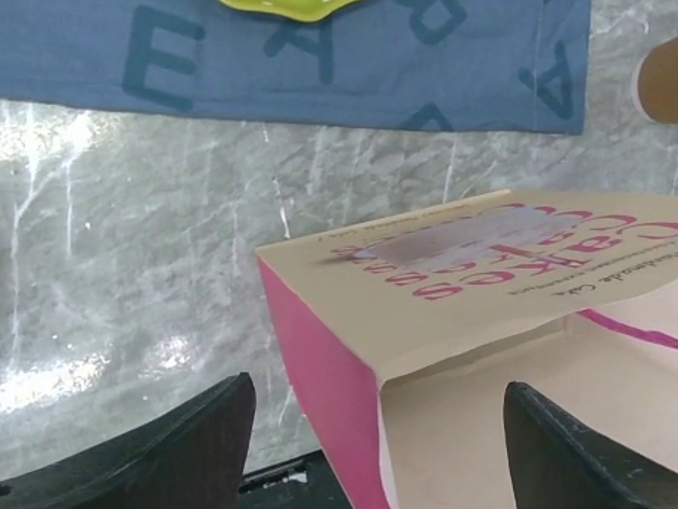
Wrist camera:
relative to the blue cloth at x=89, y=36, is the bag at x=404, y=354 down or up in the photo
down
If the robot picked up the blue cloth at x=89, y=36, which horizontal direction would it need to carry it to reach the bag at x=404, y=354?
right
Compared with the bag at x=404, y=354, is the blue cloth at x=89, y=36 closer to the camera or farther from it?
farther
